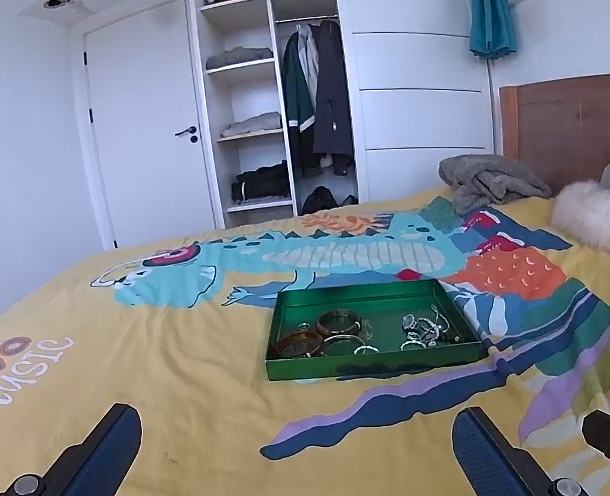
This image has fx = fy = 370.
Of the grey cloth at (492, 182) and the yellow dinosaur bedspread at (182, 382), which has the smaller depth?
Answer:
yellow dinosaur bedspread
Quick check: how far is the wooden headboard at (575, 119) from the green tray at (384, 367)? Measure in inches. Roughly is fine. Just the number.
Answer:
43
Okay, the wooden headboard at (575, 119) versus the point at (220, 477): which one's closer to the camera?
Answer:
point at (220, 477)
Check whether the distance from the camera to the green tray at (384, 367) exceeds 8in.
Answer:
Yes
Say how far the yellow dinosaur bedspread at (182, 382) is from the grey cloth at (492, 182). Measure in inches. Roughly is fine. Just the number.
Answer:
37
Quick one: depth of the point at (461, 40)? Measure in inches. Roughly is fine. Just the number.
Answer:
60
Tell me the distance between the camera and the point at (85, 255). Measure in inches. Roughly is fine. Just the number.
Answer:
91
